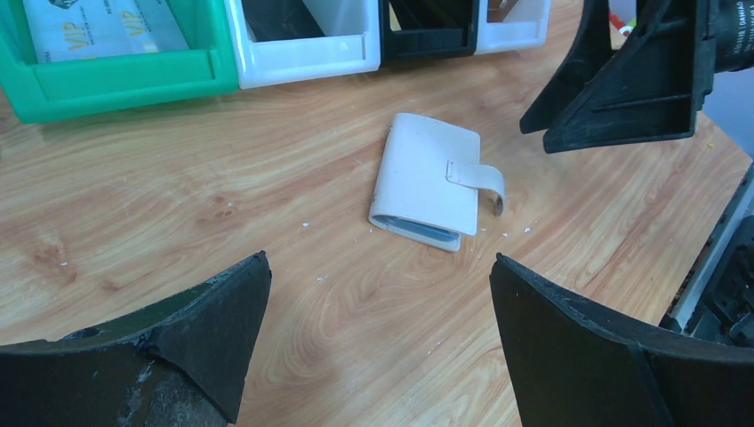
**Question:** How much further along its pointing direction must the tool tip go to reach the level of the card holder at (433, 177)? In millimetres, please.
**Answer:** 126 mm.

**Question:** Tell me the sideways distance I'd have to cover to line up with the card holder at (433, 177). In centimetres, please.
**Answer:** Right by 3.8 cm.

